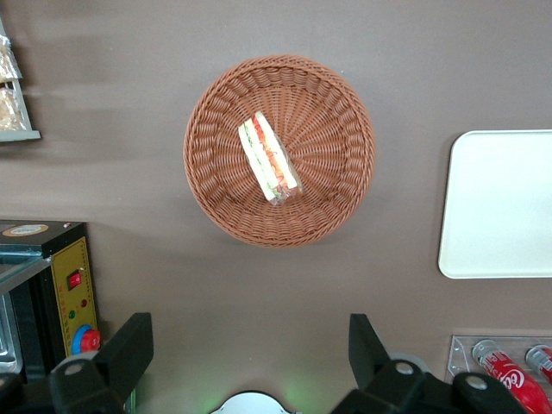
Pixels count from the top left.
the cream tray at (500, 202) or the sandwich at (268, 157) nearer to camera Closer: the sandwich
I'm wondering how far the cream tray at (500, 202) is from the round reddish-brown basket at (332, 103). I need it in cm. My estimate is 34.5 centimetres.
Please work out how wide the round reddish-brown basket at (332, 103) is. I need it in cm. Around 29.1 centimetres, I'd say.
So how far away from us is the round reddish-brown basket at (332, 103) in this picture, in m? The round reddish-brown basket at (332, 103) sits about 0.519 metres away.
